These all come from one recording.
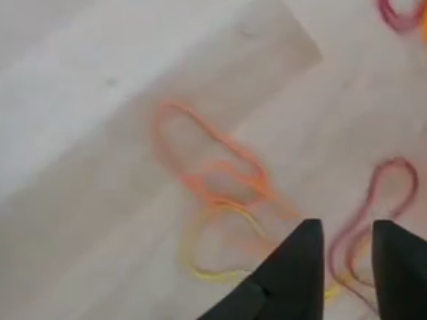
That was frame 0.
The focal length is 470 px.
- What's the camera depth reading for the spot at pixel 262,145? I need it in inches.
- 10.3 inches
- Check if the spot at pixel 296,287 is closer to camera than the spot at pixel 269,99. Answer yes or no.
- Yes
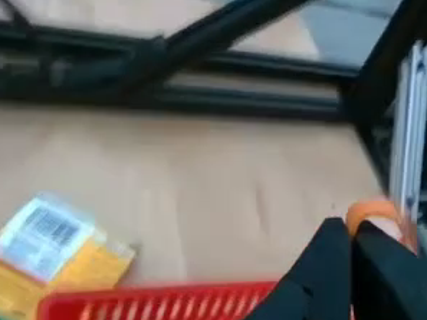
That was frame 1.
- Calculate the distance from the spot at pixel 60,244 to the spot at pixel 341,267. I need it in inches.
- 9.0 inches
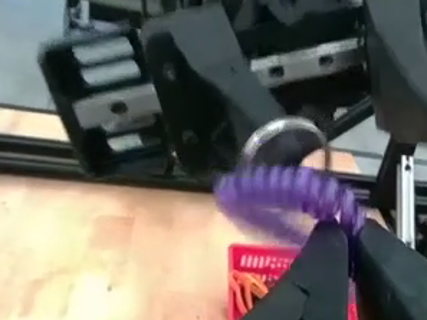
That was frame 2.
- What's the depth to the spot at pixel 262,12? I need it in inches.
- 7.3 inches
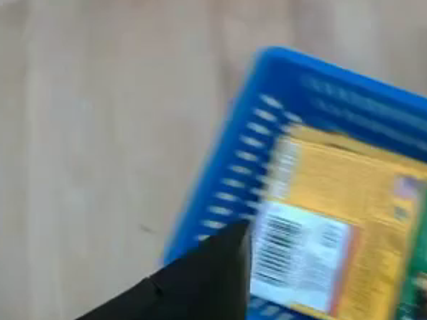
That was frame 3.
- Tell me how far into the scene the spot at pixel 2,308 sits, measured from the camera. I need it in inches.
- 12.5 inches
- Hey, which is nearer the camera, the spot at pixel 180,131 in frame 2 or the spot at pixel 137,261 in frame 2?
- The spot at pixel 180,131 in frame 2
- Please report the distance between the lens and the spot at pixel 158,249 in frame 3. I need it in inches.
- 10.9 inches
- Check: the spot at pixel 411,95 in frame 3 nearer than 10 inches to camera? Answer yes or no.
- Yes
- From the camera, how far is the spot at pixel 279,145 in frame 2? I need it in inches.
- 4.8 inches
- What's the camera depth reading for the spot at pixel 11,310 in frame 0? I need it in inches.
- 10.0 inches
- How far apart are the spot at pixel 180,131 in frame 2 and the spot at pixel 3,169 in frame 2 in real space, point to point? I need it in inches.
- 22.7 inches
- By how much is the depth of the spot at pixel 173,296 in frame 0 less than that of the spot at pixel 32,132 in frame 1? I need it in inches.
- 3.0 inches
